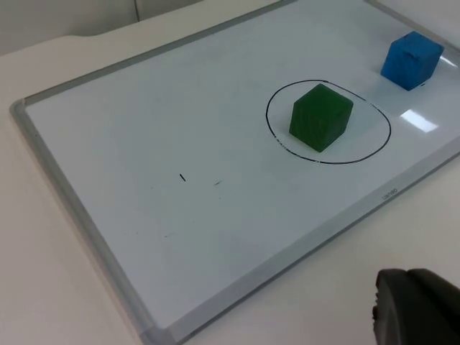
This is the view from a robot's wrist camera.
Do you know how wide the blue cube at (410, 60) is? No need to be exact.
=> 7cm.
